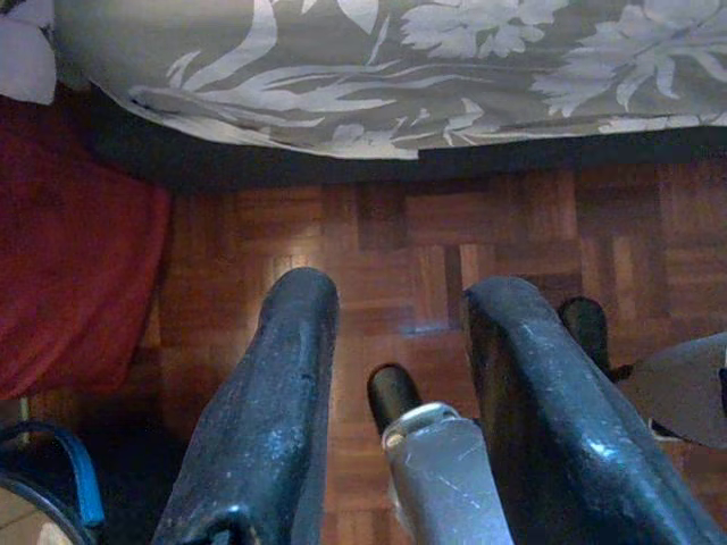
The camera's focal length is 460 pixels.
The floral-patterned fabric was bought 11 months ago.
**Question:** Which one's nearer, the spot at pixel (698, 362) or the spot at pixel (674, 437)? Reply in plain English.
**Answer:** Should be the spot at pixel (698, 362).

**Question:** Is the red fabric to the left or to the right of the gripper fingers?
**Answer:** Left

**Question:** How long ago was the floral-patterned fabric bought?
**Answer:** 11 months ago

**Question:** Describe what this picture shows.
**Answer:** Two dark gripper fingers point down over a parquet floor, with a floral-patterned fabric along the top edge, red fabric on the left and a grey object with a dark tip near the bottom.

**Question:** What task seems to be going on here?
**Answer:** Unclear; the open gripper is held above the floor

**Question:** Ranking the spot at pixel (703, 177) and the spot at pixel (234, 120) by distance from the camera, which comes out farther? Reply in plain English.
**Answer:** The spot at pixel (703, 177) is the farther one.

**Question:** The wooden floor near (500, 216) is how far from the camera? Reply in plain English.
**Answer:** Around 683 millimeters.

